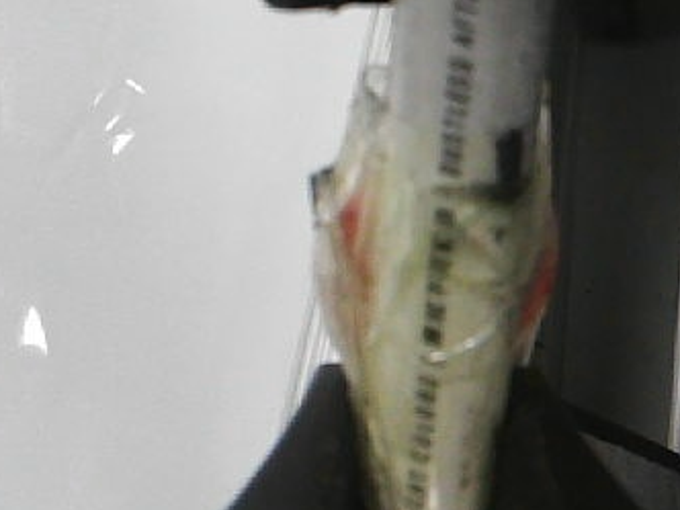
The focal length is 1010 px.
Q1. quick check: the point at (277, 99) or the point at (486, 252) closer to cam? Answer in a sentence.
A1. Between the point at (277, 99) and the point at (486, 252), the one that comes first in depth is the point at (486, 252).

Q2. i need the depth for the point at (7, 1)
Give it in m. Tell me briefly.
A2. The depth at the point at (7, 1) is 0.296 m.

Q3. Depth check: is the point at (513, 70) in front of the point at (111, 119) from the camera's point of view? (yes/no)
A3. yes

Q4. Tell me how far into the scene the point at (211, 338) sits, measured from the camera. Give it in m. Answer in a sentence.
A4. The picture puts the point at (211, 338) at a depth of 0.297 m.

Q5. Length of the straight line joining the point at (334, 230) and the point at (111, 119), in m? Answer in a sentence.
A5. Going straight from the point at (334, 230) to the point at (111, 119) covers 0.210 m.

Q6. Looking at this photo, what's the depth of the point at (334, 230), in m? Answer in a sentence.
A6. The point at (334, 230) lies at roughly 0.104 m from the camera.

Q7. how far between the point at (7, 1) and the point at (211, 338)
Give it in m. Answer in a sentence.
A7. In the real scene, the point at (7, 1) and the point at (211, 338) are separated by 0.114 m, point to point.

